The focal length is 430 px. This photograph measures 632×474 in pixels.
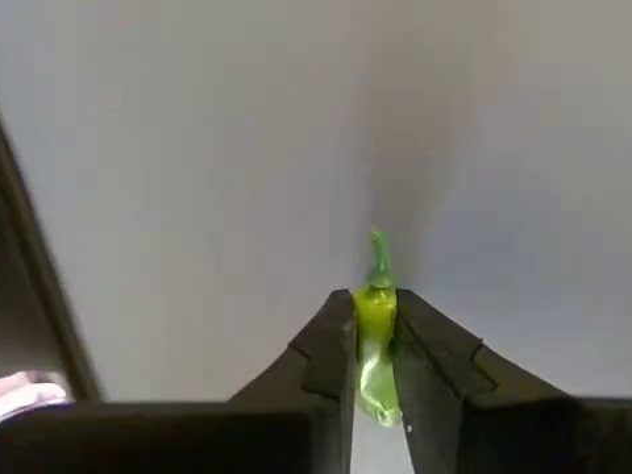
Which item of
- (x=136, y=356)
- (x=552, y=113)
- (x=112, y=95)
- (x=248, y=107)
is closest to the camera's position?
(x=552, y=113)

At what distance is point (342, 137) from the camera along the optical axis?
122 mm

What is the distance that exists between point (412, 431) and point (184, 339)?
0.11 m

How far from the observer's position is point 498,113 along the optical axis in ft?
0.34

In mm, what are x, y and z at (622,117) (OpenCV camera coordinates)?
(68, -27, 93)

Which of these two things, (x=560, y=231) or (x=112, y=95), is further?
(x=112, y=95)

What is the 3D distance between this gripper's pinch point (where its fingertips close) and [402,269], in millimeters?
21

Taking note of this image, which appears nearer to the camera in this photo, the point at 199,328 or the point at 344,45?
the point at 344,45

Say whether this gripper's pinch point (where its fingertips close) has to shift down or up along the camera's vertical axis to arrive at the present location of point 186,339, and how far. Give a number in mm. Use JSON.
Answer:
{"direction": "down", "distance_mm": 21}

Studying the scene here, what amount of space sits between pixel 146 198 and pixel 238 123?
50 mm

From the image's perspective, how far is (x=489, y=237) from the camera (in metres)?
0.11

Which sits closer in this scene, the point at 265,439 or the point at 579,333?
the point at 265,439

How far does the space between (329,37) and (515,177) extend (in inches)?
2.44

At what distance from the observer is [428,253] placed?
0.391 feet

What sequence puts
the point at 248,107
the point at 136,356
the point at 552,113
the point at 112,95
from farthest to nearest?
the point at 136,356 → the point at 112,95 → the point at 248,107 → the point at 552,113

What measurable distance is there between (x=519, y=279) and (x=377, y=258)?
3.8cm

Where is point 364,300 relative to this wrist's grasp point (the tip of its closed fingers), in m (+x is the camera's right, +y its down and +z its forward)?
(-0.003, -0.004, -0.008)

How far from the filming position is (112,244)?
0.17 metres

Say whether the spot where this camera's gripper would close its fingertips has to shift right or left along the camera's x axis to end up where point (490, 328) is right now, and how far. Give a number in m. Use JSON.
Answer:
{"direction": "right", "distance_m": 0.034}

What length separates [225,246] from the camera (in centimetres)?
14.9

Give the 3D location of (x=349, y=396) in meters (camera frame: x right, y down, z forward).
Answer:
(0.006, 0.029, 0.078)

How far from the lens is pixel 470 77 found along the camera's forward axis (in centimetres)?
10.5

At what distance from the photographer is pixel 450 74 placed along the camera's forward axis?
0.11 metres

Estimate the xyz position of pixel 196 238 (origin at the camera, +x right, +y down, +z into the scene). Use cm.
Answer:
(-4.2, 0.1, 15.4)

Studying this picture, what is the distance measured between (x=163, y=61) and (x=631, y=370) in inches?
6.39

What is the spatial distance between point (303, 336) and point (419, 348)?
0.02 meters

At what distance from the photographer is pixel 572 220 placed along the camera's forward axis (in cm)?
10.2
